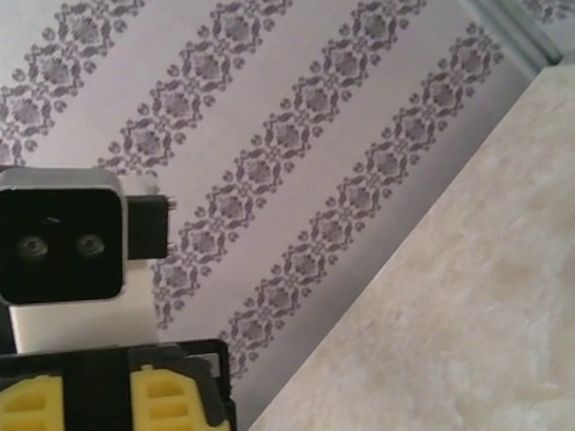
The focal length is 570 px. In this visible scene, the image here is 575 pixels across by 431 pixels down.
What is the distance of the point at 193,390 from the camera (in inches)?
6.68

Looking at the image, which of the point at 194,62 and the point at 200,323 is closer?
the point at 194,62

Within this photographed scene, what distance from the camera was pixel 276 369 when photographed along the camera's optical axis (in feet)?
2.655

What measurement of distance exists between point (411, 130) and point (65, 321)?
66.7 centimetres

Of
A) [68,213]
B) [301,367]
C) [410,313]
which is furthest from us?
[301,367]

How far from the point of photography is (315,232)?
31.00 inches

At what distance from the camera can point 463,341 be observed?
54.2 cm

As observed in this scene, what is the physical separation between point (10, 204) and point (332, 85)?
0.622m

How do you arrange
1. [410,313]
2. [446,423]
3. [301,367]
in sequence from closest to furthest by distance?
1. [446,423]
2. [410,313]
3. [301,367]

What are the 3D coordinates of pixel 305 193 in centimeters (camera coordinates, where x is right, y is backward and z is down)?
(2.4, -77.5, -2.9)

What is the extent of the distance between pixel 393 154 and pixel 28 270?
660 millimetres

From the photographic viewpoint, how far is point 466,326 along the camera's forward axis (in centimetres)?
55.1

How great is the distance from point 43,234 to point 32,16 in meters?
0.576

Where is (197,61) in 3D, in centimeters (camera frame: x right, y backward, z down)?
(-11.2, -71.2, -19.0)

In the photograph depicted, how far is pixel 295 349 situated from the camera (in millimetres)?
810

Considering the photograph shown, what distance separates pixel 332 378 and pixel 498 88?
18.18 inches

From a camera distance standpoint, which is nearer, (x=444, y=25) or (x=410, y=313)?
(x=410, y=313)

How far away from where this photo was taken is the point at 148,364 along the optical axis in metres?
0.182

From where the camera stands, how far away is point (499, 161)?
2.295 ft

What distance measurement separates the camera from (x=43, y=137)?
0.687 meters

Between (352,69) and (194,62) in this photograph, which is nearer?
(194,62)

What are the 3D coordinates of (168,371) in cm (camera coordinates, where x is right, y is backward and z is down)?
(-3.9, -17.9, 5.1)

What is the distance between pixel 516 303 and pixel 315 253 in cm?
32.4
